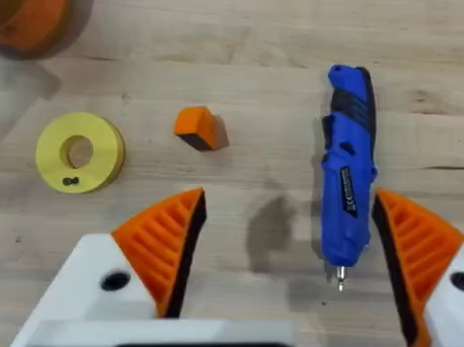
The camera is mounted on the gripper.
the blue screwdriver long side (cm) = 19.8
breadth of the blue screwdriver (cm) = 5.1
